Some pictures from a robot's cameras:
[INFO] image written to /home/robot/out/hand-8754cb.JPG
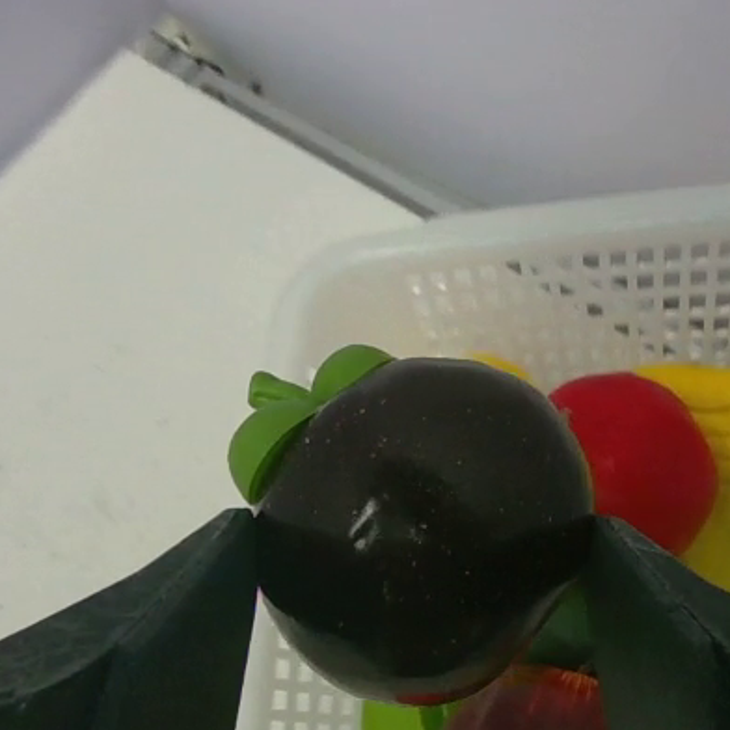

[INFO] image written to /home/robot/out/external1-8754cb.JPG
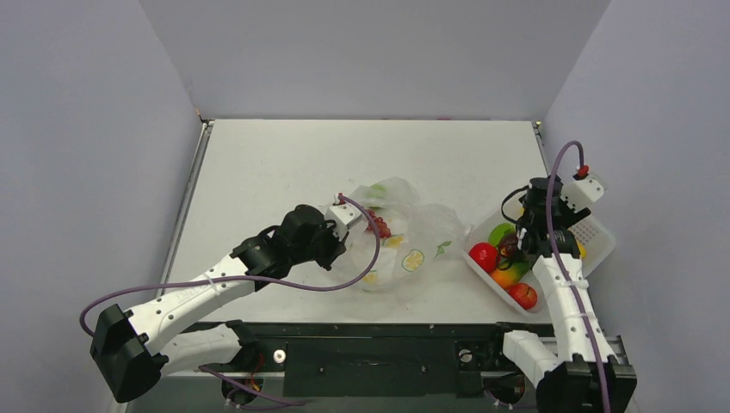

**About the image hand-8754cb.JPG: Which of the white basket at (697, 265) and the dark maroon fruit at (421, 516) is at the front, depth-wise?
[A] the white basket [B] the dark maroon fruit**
B

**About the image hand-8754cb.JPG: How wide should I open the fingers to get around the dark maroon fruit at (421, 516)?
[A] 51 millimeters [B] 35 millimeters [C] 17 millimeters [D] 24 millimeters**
A

